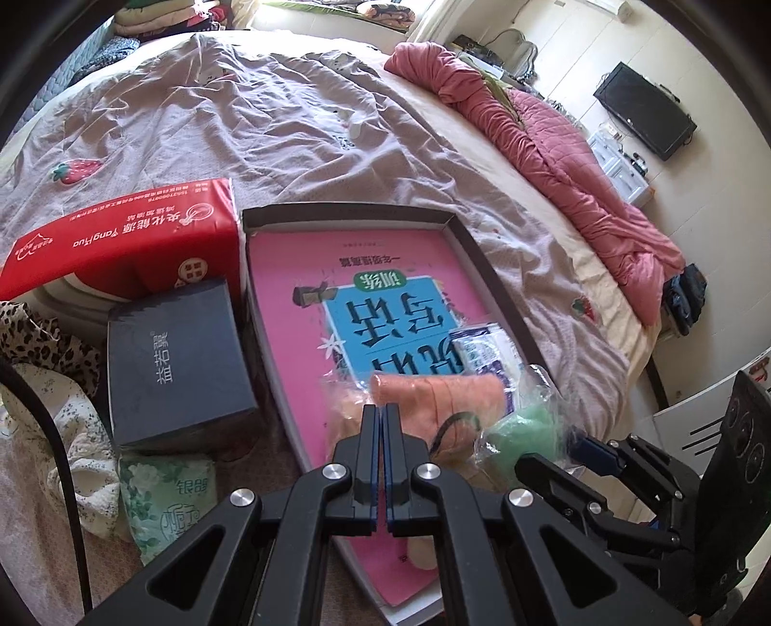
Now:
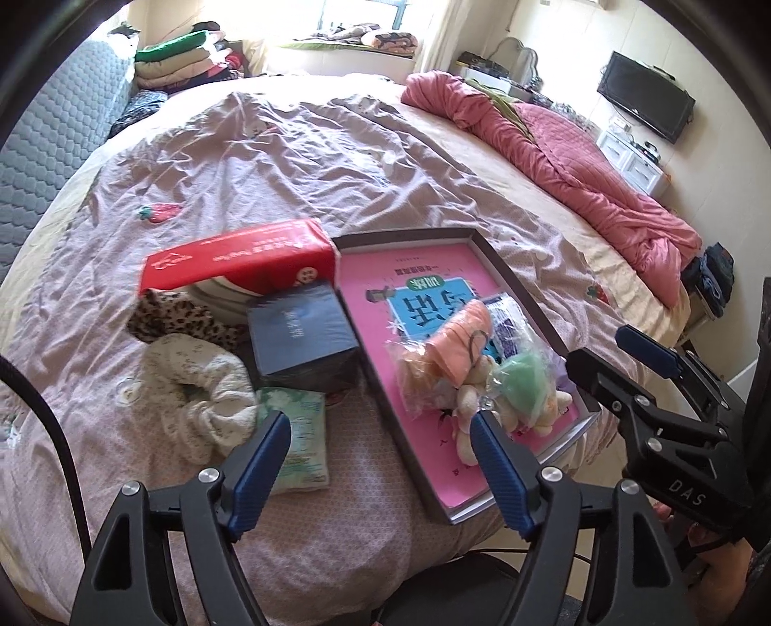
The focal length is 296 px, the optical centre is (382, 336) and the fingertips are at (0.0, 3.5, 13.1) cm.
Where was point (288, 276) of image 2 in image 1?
[165, 271]
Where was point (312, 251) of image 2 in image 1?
[200, 231]
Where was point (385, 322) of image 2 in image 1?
[316, 340]
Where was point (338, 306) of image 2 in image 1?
[233, 327]
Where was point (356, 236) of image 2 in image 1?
[292, 207]
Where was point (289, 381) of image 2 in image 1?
[160, 446]
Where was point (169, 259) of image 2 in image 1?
[33, 243]
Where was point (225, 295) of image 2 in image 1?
[81, 301]
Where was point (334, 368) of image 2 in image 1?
[223, 428]
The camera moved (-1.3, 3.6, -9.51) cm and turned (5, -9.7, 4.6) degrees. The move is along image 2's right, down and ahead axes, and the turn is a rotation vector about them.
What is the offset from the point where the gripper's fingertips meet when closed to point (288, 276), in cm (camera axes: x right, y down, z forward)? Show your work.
Same point in image 1: (165, 271)
Lens distortion: too large to triangulate
Depth ≈ 23.1 cm
Right of the camera ≈ -7.7 cm
Down from the camera ≈ -5.0 cm
Offset = (right, down, depth) - fingertips = (-7.7, -5.0, 23.1) - (0.0, 3.5, 13.1) = (-7.7, -8.5, 10.0) cm
Would the fingertips close on that exact spot? no
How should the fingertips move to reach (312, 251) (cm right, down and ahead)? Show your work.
Same point in image 1: (200, 231)
Lens distortion: too large to triangulate
Depth ≈ 23.3 cm
Right of the camera ≈ -5.8 cm
Down from the camera ≈ -7.1 cm
Offset = (right, down, depth) - fingertips = (-5.8, -7.1, 23.3) - (0.0, 3.5, 13.1) = (-5.8, -10.6, 10.2) cm
Would the fingertips close on that exact spot? no
